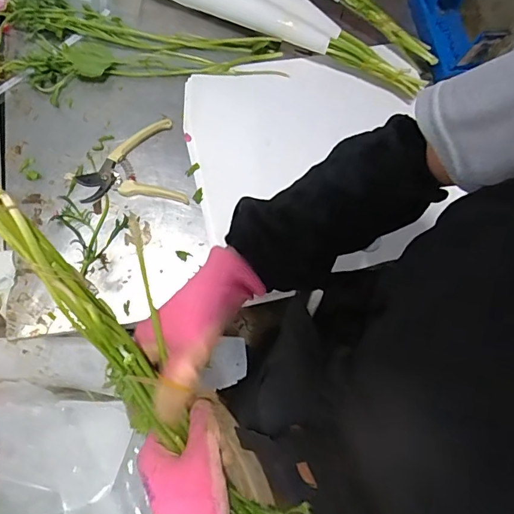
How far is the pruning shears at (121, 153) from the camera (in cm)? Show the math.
Opposite edges: (80, 199), (188, 199)
Actual span across the line of sight ≈ 16.0 cm
Span in pixels = 188 - 80 = 108 px
Focal length ≈ 450 px
Distance from the camera = focal length × actual span / span in pixels = 450 × 16.0 / 108 = 66.7 cm
